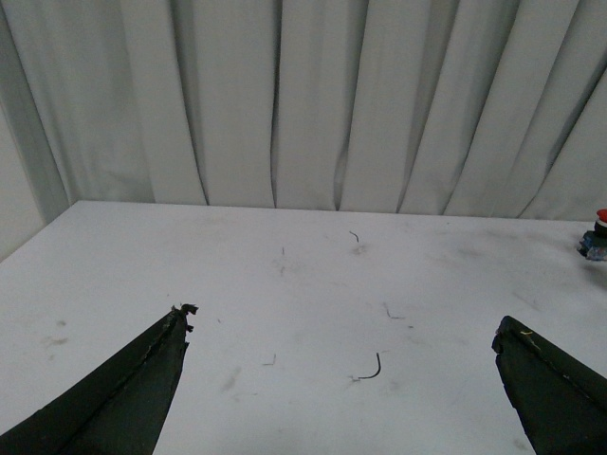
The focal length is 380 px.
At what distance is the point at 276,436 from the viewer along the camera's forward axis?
32.4cm

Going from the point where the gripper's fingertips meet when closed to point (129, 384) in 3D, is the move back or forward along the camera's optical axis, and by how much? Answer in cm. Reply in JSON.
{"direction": "back", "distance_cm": 3.0}

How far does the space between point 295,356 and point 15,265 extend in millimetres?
419

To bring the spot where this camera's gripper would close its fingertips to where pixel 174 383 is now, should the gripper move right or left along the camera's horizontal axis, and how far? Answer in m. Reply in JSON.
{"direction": "left", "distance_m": 0.041}

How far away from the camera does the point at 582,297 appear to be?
0.51 metres

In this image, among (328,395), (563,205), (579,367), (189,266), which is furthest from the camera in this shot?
(563,205)

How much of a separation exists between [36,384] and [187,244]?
0.27m

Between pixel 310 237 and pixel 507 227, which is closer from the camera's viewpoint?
pixel 310 237

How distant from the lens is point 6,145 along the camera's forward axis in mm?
527

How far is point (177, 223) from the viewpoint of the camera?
63.3cm

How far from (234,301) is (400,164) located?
1.140 feet

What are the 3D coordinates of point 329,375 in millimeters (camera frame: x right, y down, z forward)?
(26, 145, 382)

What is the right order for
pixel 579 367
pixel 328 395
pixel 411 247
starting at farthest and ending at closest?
pixel 411 247 → pixel 328 395 → pixel 579 367

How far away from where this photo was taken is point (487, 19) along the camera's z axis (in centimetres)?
49.5

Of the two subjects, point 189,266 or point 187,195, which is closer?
point 189,266

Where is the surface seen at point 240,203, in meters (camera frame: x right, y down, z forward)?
(-0.115, -0.053, 0.685)

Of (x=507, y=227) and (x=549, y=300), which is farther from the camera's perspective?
(x=507, y=227)

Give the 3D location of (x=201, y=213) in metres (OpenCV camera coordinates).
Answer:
(-0.180, -0.033, 0.665)

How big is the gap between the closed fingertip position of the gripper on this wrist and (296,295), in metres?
0.39

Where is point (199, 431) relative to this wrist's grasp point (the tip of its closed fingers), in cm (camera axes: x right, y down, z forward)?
(-9.9, 15.1, 22.2)

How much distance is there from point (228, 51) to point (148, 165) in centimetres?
24.4

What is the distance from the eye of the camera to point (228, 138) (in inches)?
23.78

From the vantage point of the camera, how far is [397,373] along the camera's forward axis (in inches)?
15.32

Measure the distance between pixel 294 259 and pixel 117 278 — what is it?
24.4cm

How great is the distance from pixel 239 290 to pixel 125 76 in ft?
1.18

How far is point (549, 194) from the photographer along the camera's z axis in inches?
25.77

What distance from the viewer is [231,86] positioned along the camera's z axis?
55.2 centimetres
